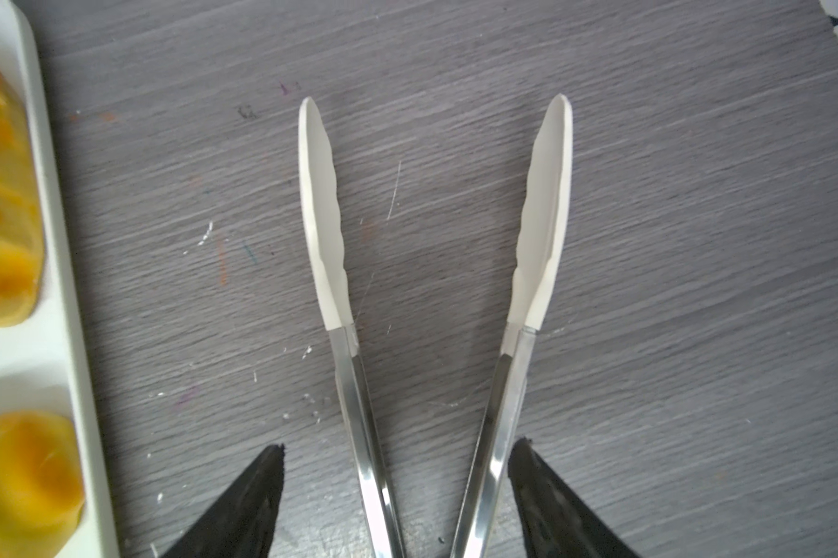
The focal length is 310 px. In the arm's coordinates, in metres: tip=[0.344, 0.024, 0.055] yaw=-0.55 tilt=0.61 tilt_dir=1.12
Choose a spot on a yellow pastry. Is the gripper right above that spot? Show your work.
Yellow pastry: pixel (36, 531)
Where the gripper would land: (404, 417)
Error right in the picture ≈ -0.134 m
Error up in the picture ≈ -0.032 m
Picture right, in the arm's axes = (cos(yaw), sin(yaw)) = (cos(-0.55), sin(-0.55)) = (0.853, -0.523)
Picture up, in the arm's axes = (-sin(yaw), cos(yaw)) = (0.523, 0.853)
Move = error right × picture right + error up × picture up = -0.134 × (0.853, -0.523) + (-0.032) × (0.523, 0.853) = (-0.131, 0.043) m
Goal = tip + move = (0.344, 0.024) + (-0.131, 0.043) = (0.213, 0.067) m
Length of the move = √((-0.131)² + 0.043²) = 0.138 m
Lined up (within 0.02 m)? 0.138 ≥ 0.02, so no
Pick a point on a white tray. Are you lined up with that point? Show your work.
White tray: pixel (30, 359)
Where the gripper would land: (404, 417)
Error right in the picture ≈ -0.170 m
Error up in the picture ≈ 0.025 m
Picture right, in the arm's axes = (cos(yaw), sin(yaw)) = (cos(-0.55), sin(-0.55)) = (0.853, -0.523)
Picture up, in the arm's axes = (-sin(yaw), cos(yaw)) = (0.523, 0.853)
Move = error right × picture right + error up × picture up = -0.170 × (0.853, -0.523) + 0.025 × (0.523, 0.853) = (-0.132, 0.110) m
Goal = tip + move = (0.344, 0.024) + (-0.132, 0.110) = (0.212, 0.134) m
Length of the move = √((-0.132)² + 0.110²) = 0.172 m
Lined up (within 0.02 m)? 0.172 ≥ 0.02, so no
